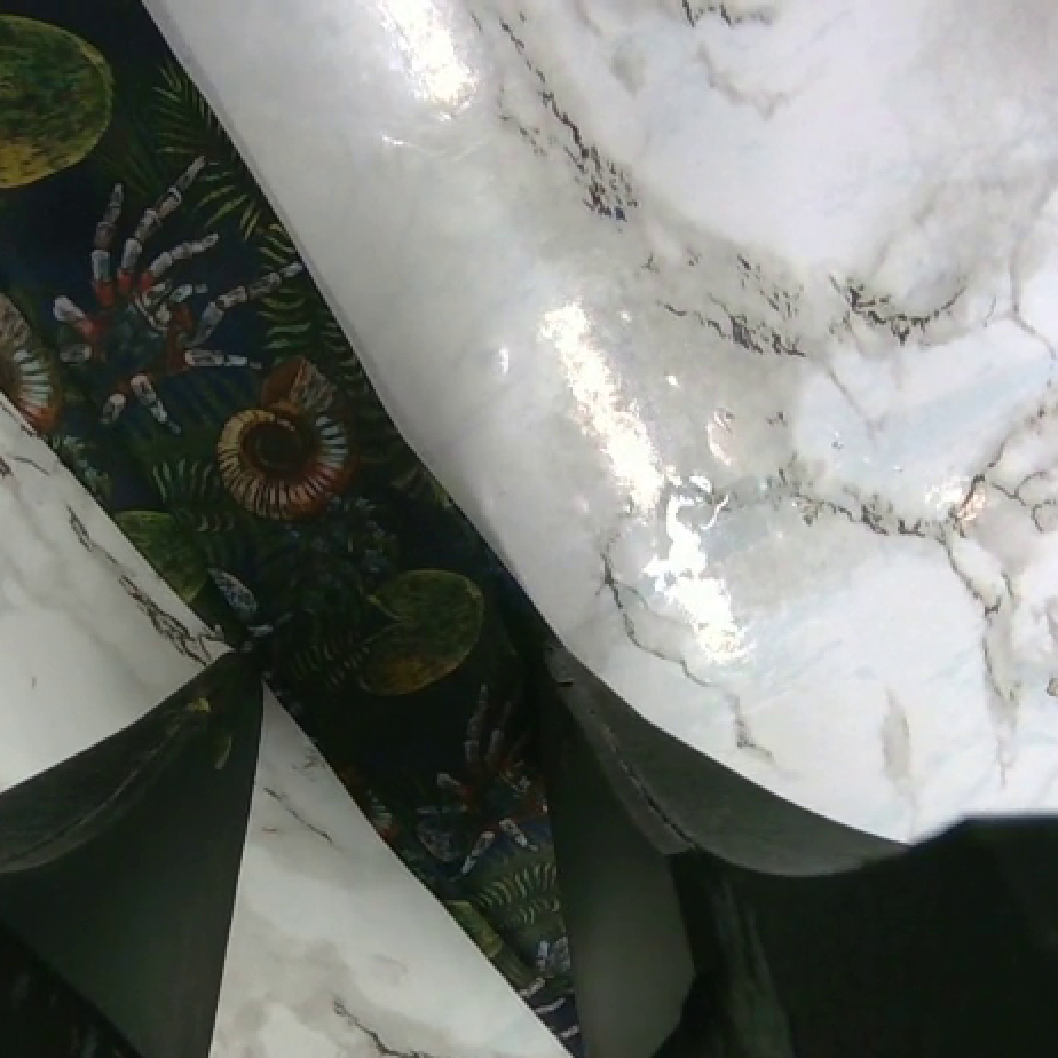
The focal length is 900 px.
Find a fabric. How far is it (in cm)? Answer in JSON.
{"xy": [26, 154], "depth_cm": 11.6}
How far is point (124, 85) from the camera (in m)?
0.115
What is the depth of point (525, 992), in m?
0.175
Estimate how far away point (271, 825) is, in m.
0.165
